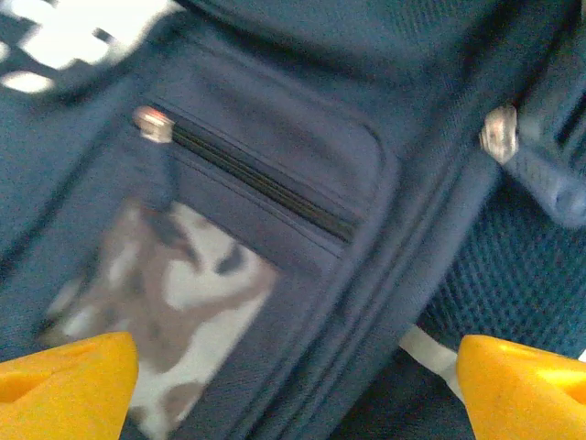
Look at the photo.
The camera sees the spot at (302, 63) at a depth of 14 centimetres.
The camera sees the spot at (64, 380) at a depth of 7 centimetres.
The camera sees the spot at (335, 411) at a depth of 12 centimetres.
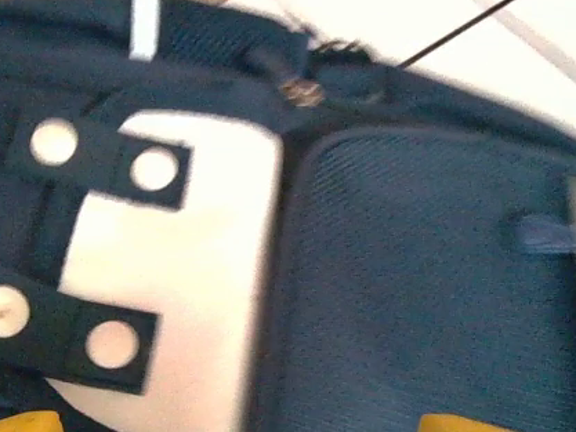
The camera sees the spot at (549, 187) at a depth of 20 centimetres.
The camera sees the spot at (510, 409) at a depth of 16 centimetres.
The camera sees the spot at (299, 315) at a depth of 16 centimetres.
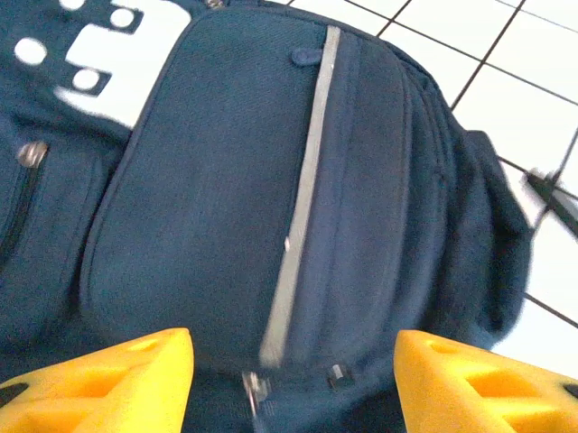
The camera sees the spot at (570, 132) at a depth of 31 centimetres.
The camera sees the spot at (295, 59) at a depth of 24 centimetres.
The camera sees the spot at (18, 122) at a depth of 21 centimetres.
